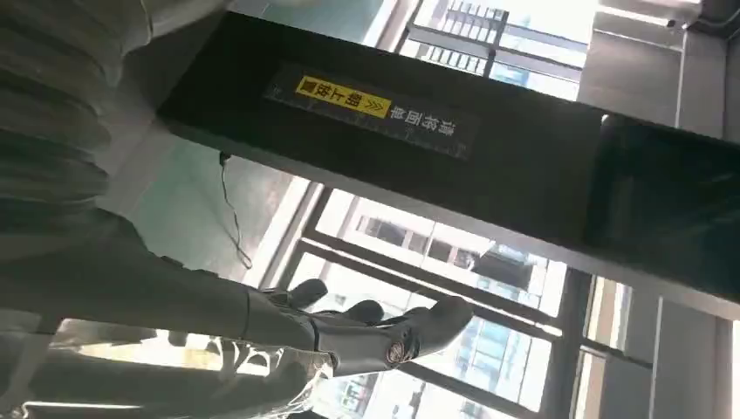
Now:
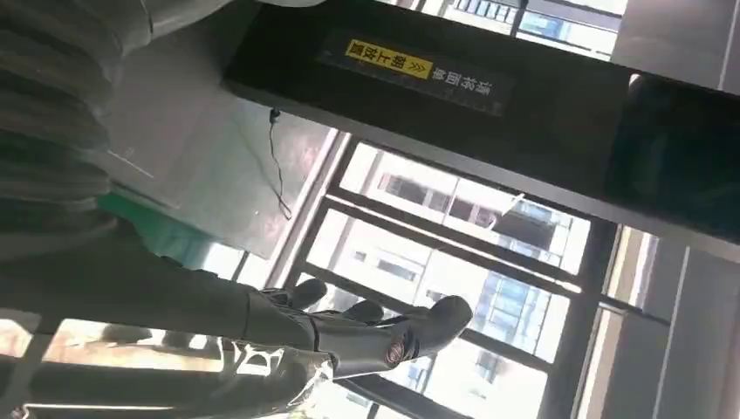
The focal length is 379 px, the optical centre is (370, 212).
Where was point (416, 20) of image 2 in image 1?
[372, 55]
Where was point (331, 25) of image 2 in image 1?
[282, 62]
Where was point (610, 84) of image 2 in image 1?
[581, 125]
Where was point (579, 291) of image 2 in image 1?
[560, 333]
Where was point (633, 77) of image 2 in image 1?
[605, 118]
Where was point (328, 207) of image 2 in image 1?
[304, 251]
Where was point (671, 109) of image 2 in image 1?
[645, 151]
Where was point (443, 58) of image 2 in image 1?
[402, 96]
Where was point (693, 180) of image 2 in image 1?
[676, 228]
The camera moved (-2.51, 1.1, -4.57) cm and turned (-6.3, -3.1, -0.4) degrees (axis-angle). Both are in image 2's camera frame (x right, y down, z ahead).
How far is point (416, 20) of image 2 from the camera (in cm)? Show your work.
Same point in image 1: (372, 55)
Lens distortion: small
Without the rotation = (372, 55) rotated by (6.3, 3.1, 0.4) degrees = (395, 3)
Disparity in x = 395 - 416 = -21 px
Pixels from centre = 395 - 370 = 25 px
Depth = (focal length × move right - pixels from centre × move ahead) / disparity = (379 × (-2.51) - 25 × (-4.57)) / (-21) = (-951.29 - (-114.25)) / (-21) = -837.04 / (-21) = 39.9 cm
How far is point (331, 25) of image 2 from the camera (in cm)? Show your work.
Same point in image 1: (282, 62)
Lens distortion: small
Without the rotation = (282, 62) rotated by (6.3, 3.1, 0.4) degrees = (301, 13)
Disparity in x = 301 - 331 = -30 px
Pixels from centre = 301 - 370 = -69 px
Depth = (focal length × move right - pixels from centre × move ahead) / disparity = (379 × (-2.51) - (-69) × (-4.57)) / (-30) = (-951.29 - 315.33) / (-30) = -1266.62 / (-30) = 42.2 cm
